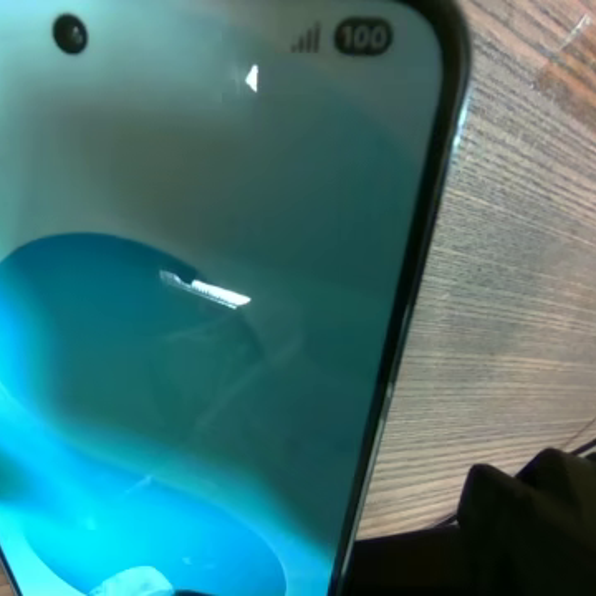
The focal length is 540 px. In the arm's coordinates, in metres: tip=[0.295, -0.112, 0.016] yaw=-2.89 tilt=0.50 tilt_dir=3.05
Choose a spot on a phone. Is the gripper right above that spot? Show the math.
Phone: at (134, 174)
Going straight down, the gripper lands at: (217, 489)
Gap right in the image ≈ -0.009 m
Gap up in the image ≈ 0.059 m
Image right, in the arm's axes = (cos(yaw), sin(yaw)) = (cos(-2.89), sin(-2.89)) = (-0.969, -0.249)
Image up, in the arm's axes = (-sin(yaw), cos(yaw)) = (0.249, -0.969)
Move = gap right × image right + gap up × image up = -0.009 × (-0.969, -0.249) + 0.059 × (0.249, -0.969) = (0.023, -0.055) m
Target = tip + move = (0.295, -0.112) + (0.023, -0.055) = (0.318, -0.167) m
Distance to move = √(0.023² + (-0.055)²) = 0.060 m
Lined up (within 0.02 m)? 0.060 ≥ 0.02, so no
